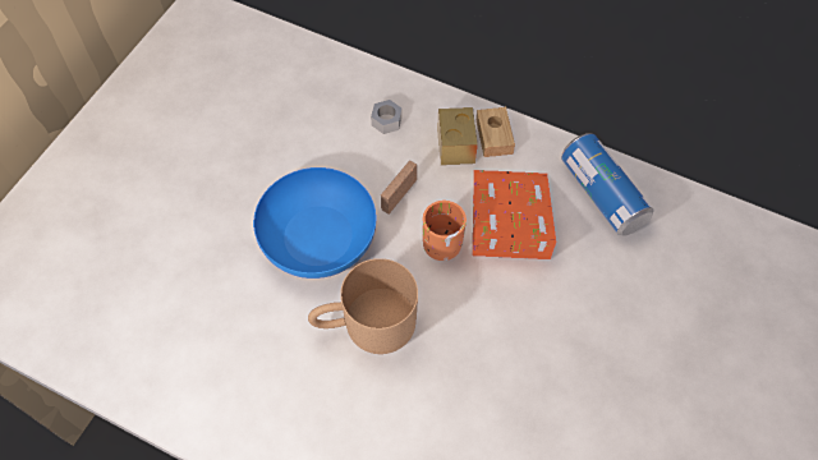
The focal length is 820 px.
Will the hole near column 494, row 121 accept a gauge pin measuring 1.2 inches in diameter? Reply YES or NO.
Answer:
NO
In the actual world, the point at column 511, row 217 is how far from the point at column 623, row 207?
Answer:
5.3 inches
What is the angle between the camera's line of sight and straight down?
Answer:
29°
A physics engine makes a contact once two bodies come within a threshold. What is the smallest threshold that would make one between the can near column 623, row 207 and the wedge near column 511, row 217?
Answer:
1.0 inches
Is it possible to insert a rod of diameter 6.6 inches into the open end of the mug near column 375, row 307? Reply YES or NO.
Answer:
NO
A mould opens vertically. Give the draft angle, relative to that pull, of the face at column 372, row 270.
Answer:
1°
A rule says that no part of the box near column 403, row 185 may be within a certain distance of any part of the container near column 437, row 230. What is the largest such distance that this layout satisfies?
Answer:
2.1 inches
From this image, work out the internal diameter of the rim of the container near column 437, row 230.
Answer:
1.8 inches
